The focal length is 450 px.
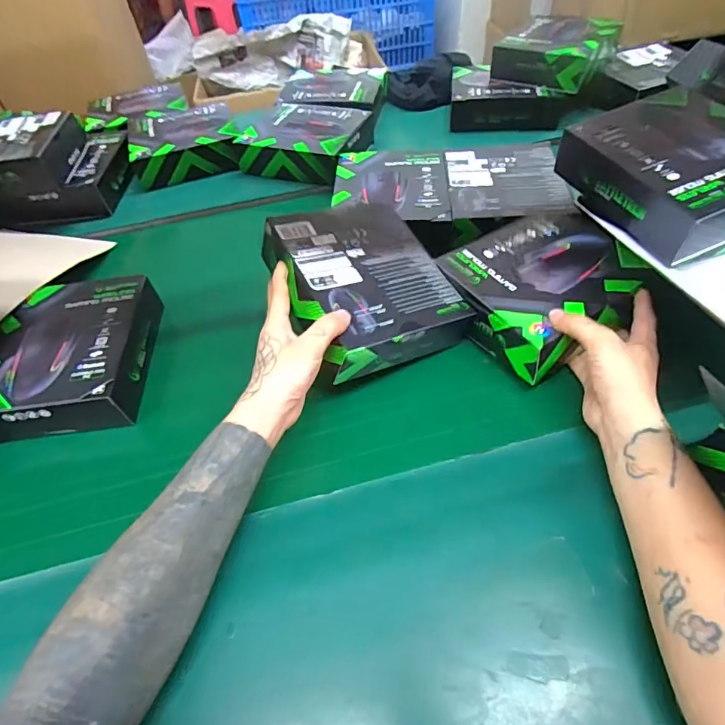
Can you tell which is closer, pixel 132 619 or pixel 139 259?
pixel 132 619

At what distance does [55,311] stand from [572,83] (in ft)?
2.655

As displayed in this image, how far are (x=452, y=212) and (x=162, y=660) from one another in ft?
1.767

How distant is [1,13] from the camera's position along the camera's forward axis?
115.4 cm

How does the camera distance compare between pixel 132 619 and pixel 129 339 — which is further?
pixel 129 339

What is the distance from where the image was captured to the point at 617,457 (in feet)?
1.173

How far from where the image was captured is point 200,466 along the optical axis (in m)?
0.341

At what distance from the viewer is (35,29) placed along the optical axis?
121.8 centimetres

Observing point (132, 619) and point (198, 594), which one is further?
point (198, 594)

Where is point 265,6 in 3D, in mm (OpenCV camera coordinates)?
(-297, -1092, 1390)

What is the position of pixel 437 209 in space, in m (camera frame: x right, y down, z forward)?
(0.097, -0.198, 0.584)

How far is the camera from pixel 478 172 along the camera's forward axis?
2.065 ft

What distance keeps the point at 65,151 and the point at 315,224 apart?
484mm

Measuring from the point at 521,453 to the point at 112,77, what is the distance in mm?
1794

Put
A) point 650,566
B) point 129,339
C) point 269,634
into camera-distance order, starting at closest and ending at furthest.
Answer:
1. point 650,566
2. point 269,634
3. point 129,339

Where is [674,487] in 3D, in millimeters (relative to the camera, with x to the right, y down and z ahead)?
(218, 88, 317)

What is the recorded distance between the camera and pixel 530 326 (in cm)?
42.6

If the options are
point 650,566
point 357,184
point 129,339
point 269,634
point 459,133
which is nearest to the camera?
point 650,566

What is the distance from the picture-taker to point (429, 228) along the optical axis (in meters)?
0.574

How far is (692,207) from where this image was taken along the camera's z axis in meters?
0.400

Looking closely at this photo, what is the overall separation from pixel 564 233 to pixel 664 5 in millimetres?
671

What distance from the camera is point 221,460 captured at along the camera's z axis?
1.133 feet

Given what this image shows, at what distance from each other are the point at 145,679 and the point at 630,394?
1.305ft
